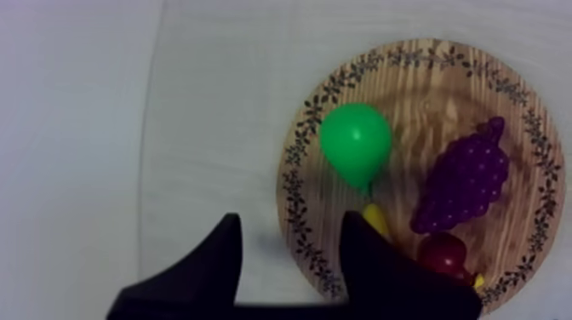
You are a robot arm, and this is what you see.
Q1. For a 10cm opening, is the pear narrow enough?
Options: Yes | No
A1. Yes

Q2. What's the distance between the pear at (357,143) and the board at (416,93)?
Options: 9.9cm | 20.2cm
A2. 9.9cm

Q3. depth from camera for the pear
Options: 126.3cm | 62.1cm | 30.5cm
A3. 30.5cm

